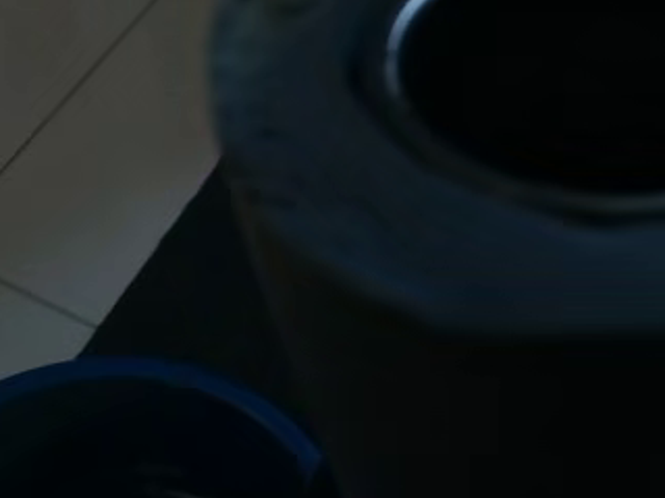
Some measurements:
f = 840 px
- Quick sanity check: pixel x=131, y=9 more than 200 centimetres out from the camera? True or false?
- false
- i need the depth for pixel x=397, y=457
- It's about 4.8 centimetres away.
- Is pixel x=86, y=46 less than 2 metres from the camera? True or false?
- true
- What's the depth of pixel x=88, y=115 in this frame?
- 93.5 centimetres, roughly.
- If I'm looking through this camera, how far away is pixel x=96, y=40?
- It's about 97.7 centimetres away.
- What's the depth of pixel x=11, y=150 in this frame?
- Approximately 91.1 centimetres.
